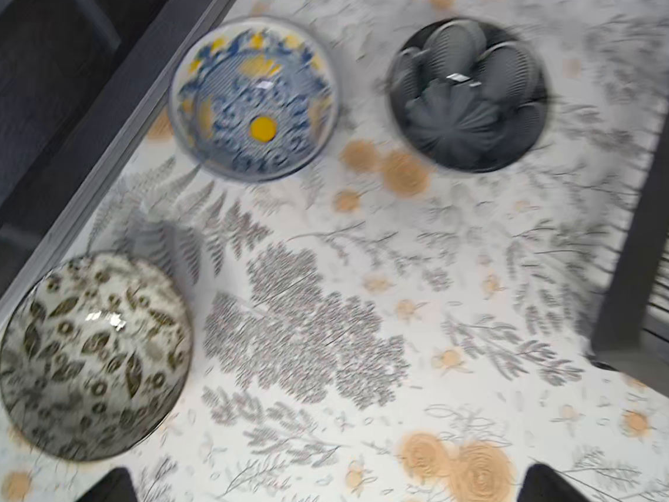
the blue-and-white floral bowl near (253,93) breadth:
0.118 m
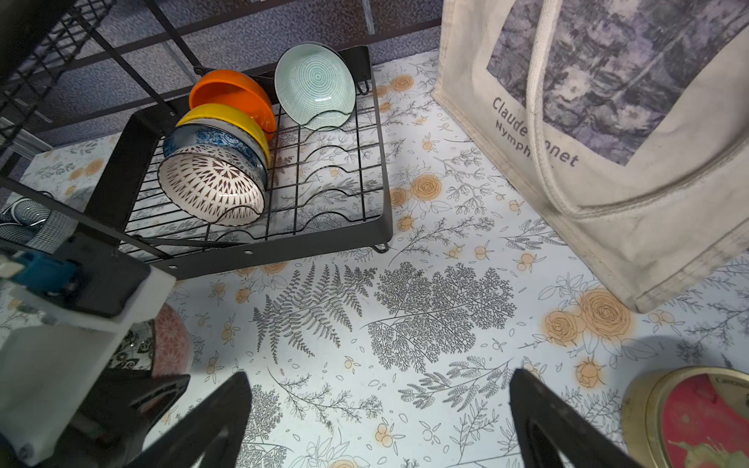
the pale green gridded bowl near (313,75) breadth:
0.111 m
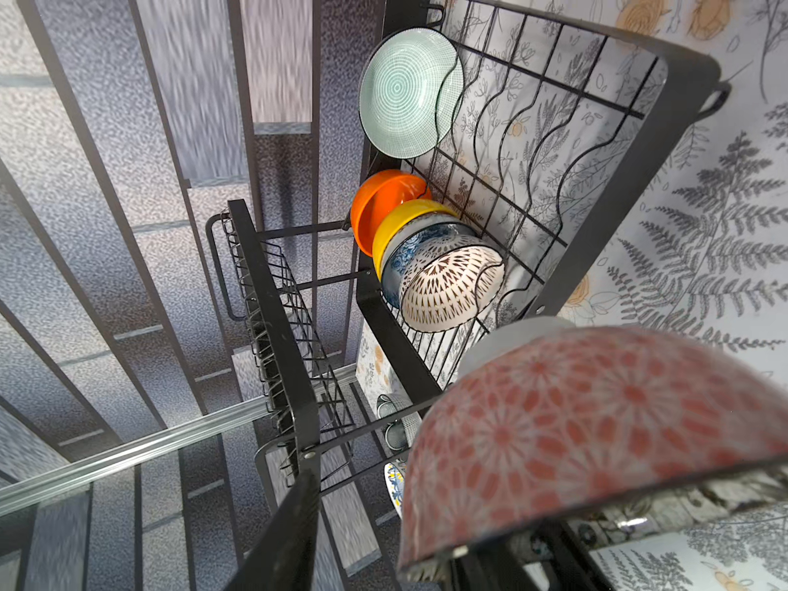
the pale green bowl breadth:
0.106 m
